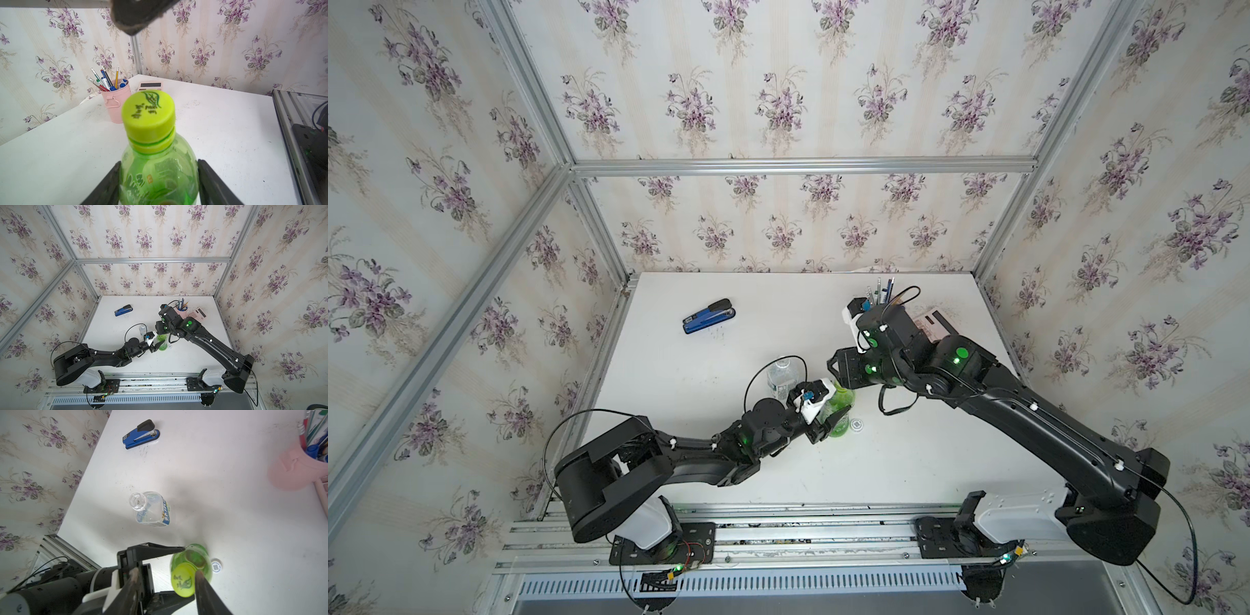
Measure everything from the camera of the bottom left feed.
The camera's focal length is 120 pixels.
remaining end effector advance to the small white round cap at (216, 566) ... 15.6 centimetres.
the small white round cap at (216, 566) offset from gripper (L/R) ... 13.6 centimetres right.
